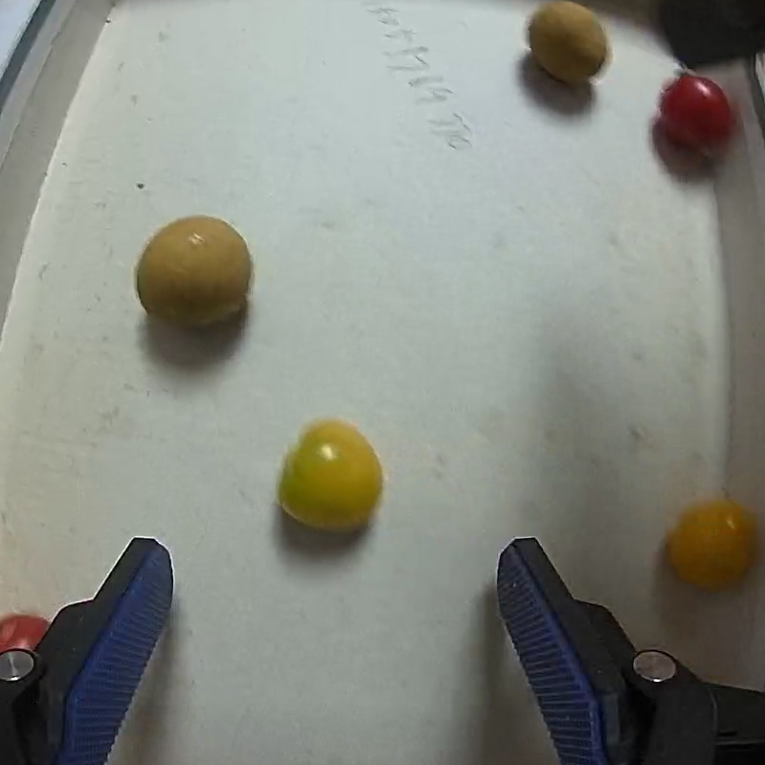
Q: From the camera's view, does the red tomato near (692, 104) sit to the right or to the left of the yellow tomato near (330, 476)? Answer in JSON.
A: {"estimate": "right"}
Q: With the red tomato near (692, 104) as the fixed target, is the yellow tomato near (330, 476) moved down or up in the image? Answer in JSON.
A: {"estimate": "up"}
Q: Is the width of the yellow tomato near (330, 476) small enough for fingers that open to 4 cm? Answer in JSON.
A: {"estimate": true}
